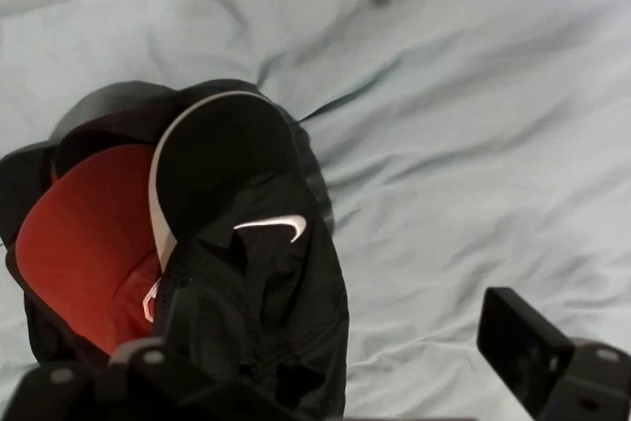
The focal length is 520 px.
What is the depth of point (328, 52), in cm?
35.6
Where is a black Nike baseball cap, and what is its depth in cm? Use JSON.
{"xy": [253, 276], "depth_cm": 33.9}
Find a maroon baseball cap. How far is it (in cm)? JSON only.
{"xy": [87, 227], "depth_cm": 32.3}
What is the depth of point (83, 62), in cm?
37.0
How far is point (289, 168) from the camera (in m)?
0.337
